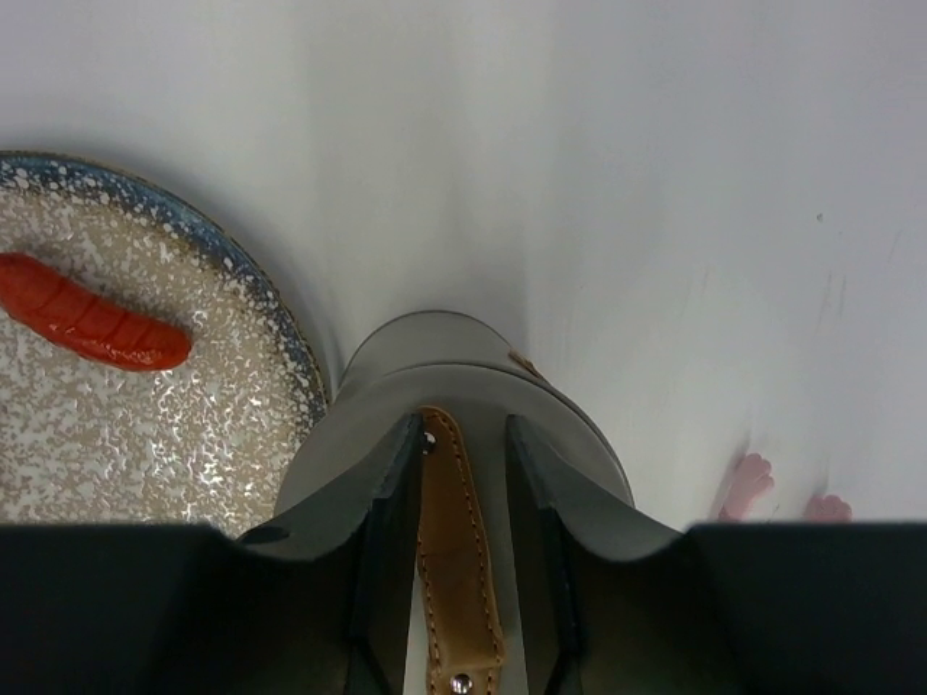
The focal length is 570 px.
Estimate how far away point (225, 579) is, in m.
0.037
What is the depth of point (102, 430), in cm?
29.7
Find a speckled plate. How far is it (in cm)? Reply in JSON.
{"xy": [191, 442], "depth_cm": 30.3}
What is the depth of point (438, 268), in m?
0.304
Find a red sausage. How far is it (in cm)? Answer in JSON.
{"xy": [73, 317], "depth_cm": 25.9}
